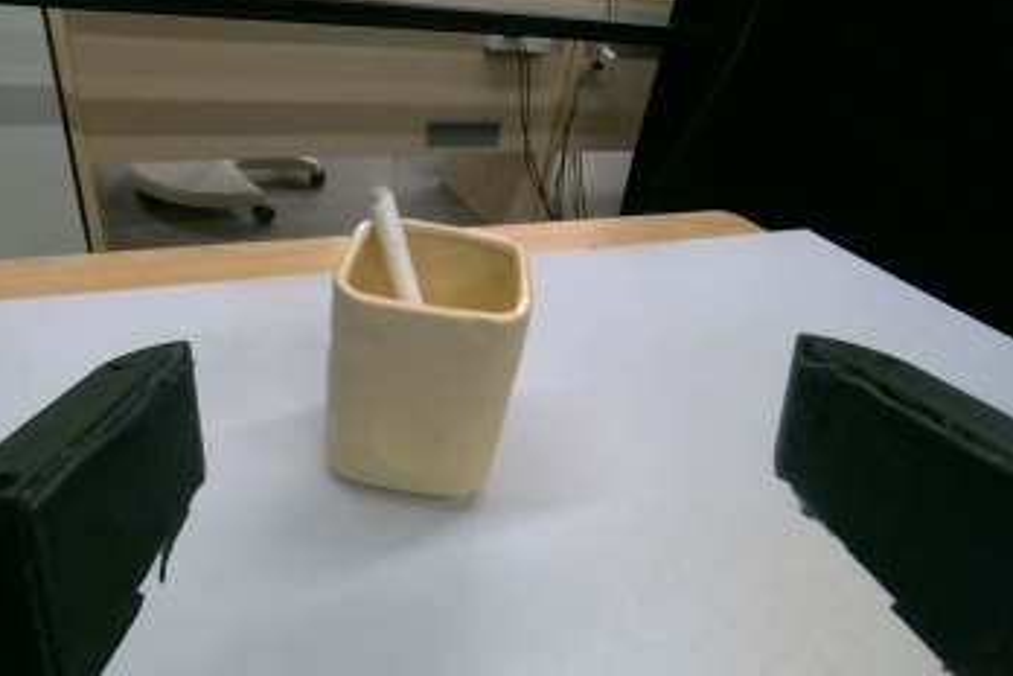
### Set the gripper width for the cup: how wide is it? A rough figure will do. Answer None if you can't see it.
about 8 centimeters

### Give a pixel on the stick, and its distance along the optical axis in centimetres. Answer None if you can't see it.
(394, 246), 29 centimeters

